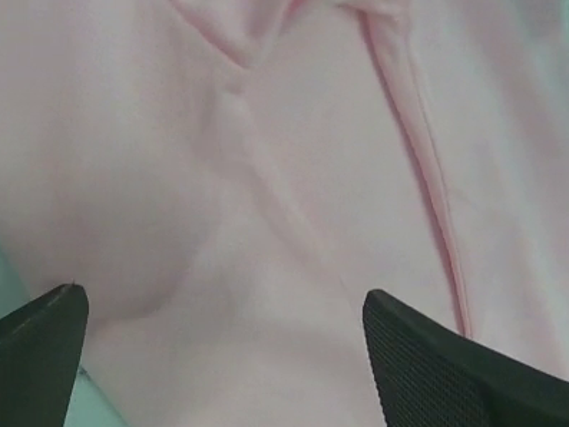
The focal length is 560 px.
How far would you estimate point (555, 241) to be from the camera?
0.32 metres

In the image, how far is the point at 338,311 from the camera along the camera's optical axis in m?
0.23

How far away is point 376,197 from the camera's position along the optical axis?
23.2cm

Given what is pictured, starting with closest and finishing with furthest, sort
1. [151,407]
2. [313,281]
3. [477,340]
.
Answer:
[151,407] → [313,281] → [477,340]

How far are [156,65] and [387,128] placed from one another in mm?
101

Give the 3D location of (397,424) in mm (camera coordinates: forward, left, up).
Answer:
(121, -24, -45)

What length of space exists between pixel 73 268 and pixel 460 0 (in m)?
0.18

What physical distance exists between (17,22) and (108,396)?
118 millimetres

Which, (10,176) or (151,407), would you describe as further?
(151,407)

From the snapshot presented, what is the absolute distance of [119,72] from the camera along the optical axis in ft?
0.52

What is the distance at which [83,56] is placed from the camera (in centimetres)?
15.2

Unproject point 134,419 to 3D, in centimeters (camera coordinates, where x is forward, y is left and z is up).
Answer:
(18.7, 5.2, -7.1)

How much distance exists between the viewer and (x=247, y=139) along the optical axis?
191mm

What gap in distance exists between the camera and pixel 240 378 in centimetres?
21.1

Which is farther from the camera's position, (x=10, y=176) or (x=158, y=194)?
(x=158, y=194)

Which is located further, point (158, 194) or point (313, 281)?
point (313, 281)

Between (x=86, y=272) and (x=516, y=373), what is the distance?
0.402 feet

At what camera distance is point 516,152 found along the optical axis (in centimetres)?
28.1

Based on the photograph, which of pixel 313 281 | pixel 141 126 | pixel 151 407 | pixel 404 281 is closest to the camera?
pixel 141 126

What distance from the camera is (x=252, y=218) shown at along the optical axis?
199mm

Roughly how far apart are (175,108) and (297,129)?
48 millimetres

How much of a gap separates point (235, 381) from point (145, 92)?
11.2 centimetres

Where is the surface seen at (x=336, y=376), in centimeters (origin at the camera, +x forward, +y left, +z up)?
(24.2, -2.2, -7.0)
